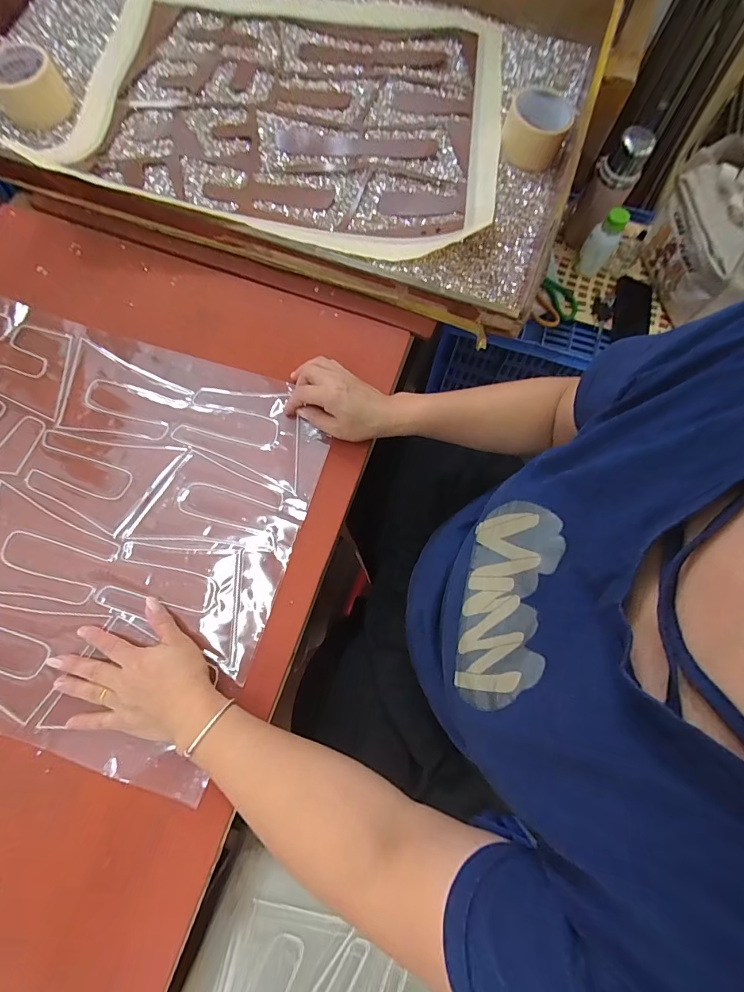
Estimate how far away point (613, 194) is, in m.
0.770
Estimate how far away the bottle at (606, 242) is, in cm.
82.1
